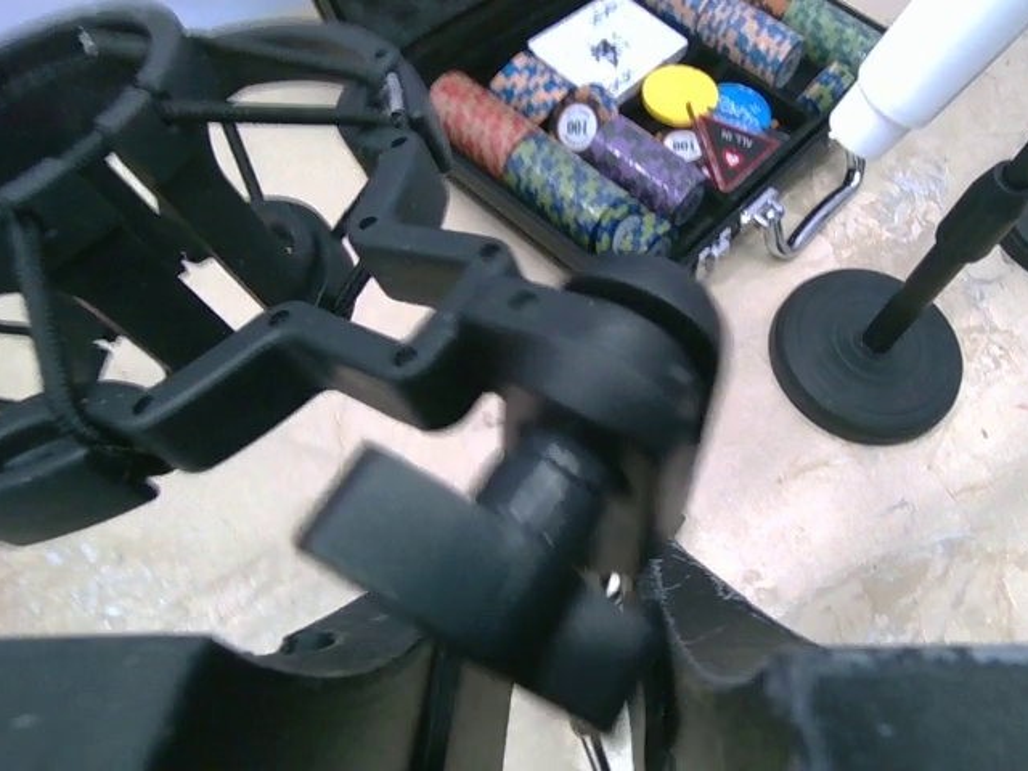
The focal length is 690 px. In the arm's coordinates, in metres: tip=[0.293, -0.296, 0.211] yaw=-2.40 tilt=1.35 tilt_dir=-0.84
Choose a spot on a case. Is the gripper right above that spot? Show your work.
Case: pixel (463, 36)
Going straight down, the gripper lands at: (571, 504)
Offset right in the picture ≈ -0.074 m
Offset up in the picture ≈ 0.361 m
Picture right, in the arm's axes = (cos(yaw), sin(yaw)) = (cos(-2.40), sin(-2.40)) = (-0.737, -0.675)
Picture up, in the arm's axes = (-sin(yaw), cos(yaw)) = (0.675, -0.737)
Move = offset right × picture right + offset up × picture up = -0.074 × (-0.737, -0.675) + 0.361 × (0.675, -0.737) = (0.298, -0.216) m
Goal = tip + move = (0.293, -0.296) + (0.298, -0.216) = (0.591, -0.512) m
Distance to move = √(0.298² + (-0.216)²) = 0.368 m
Lined up (within 0.02 m)? 0.368 ≥ 0.02, so no
